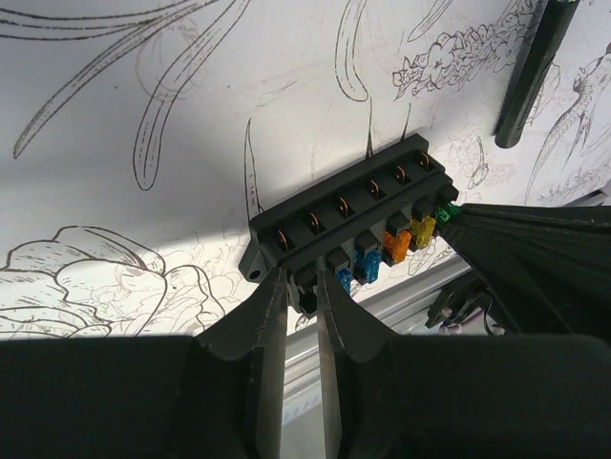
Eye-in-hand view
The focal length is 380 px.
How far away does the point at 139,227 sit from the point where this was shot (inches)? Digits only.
4.9

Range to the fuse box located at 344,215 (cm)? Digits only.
16.1

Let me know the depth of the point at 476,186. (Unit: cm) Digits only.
26.7

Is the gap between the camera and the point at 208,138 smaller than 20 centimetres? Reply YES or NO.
YES

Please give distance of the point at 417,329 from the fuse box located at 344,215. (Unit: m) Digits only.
0.302

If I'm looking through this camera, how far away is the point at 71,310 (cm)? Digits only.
13.1

